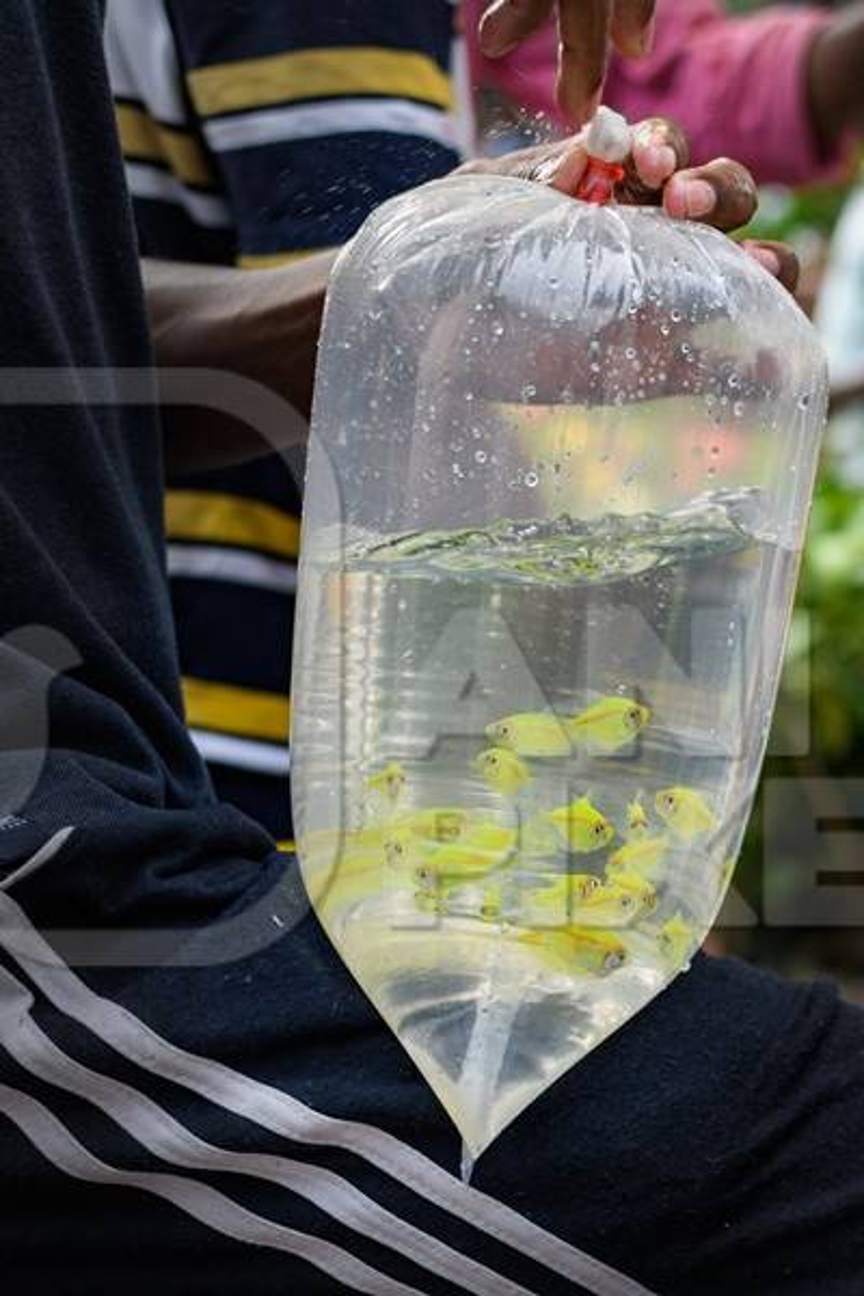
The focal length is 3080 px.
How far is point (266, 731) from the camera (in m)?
1.376
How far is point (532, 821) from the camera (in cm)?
100.8
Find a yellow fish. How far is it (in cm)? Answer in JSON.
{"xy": [579, 949], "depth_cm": 99.7}
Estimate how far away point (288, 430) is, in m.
1.235
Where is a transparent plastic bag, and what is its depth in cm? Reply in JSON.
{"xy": [536, 618], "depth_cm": 102.0}
